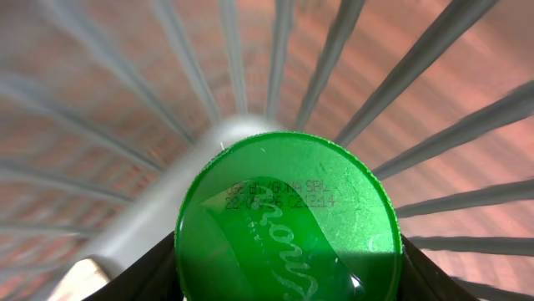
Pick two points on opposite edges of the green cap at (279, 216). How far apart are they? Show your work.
True span ≈ 5.9 cm
Edge pixels: (179, 216), (395, 216)
Span in the image = 395 − 179 = 216 px
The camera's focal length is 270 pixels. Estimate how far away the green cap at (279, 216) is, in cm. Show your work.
Distance = focal length × true span / span in the image = 270 × 5.9 / 216 = 7.4 cm
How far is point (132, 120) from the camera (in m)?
0.170
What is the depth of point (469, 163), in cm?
12.6
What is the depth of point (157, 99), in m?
0.173
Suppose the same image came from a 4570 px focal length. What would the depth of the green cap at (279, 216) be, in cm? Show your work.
Distance = focal length × true span / span in the image = 4570 × 5.9 / 216 = 124.8 cm
